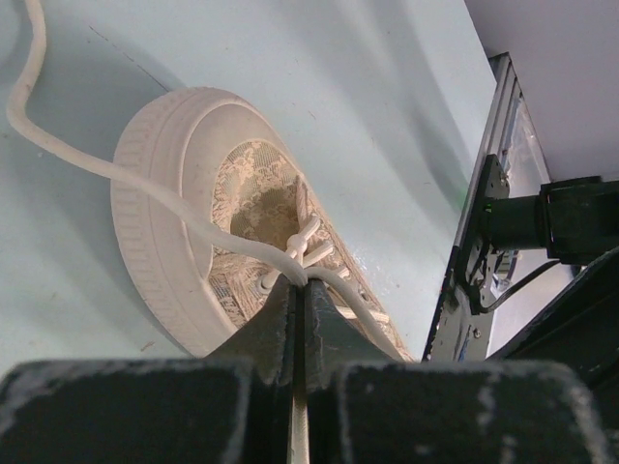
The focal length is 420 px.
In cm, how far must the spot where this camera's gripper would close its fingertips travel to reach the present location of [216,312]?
5.0

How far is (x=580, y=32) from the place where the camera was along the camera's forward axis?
0.58 meters

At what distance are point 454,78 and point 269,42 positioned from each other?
0.997ft

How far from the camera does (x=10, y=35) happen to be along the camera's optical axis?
16.6cm

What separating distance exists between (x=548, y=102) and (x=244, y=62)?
24.34 inches

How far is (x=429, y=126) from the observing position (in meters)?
0.44

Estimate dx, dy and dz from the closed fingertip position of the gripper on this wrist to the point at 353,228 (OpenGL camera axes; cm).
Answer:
(3.7, 2.1, -17.6)

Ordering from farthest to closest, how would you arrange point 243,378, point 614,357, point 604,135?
point 604,135
point 614,357
point 243,378

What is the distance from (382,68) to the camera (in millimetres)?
376

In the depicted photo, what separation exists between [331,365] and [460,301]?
1.363 ft

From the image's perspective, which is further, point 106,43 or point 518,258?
point 518,258

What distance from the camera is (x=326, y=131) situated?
309 millimetres

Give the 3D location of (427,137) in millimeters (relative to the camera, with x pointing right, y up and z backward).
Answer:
(123, 98, -432)

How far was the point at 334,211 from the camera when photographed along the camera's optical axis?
1.015ft

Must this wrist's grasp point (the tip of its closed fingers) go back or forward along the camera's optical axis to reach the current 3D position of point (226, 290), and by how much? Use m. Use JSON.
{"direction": "forward", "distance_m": 0.029}

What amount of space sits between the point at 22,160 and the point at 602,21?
700 millimetres

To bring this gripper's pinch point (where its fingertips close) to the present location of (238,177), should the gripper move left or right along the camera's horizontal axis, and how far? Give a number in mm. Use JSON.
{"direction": "left", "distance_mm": 29}

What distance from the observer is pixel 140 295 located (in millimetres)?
197

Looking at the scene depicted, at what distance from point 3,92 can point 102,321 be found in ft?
0.33

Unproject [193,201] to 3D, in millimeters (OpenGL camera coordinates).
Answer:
(-47, 12, -167)

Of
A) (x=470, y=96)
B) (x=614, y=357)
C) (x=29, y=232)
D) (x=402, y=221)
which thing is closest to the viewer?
(x=614, y=357)

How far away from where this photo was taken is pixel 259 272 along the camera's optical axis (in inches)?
7.47

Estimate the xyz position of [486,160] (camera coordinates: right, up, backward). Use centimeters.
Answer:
(23.1, 9.3, -54.0)

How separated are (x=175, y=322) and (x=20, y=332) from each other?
0.06 m

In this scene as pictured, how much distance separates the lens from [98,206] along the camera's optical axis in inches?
7.33

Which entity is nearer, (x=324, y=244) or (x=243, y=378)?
(x=243, y=378)

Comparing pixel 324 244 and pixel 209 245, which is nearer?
pixel 209 245
